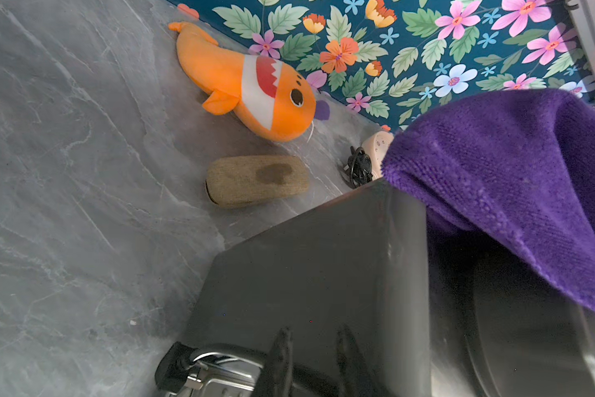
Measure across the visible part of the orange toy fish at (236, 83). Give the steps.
Actual span ≈ 19.1 cm
Endpoints: (179, 59), (313, 117)
Span in pixels = sqrt((313 - 179)^2 + (117 - 59)^2) = 146 px
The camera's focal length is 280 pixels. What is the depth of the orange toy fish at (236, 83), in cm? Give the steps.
Distance from the camera = focal length * actual span / span in pixels = 280 * 19.1 / 146 = 36.6 cm
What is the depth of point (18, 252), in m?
0.234
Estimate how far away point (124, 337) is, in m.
0.261
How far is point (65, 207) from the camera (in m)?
0.263
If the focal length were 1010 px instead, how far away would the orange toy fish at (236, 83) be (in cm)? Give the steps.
Distance from the camera = focal length * actual span / span in pixels = 1010 * 19.1 / 146 = 132.1 cm
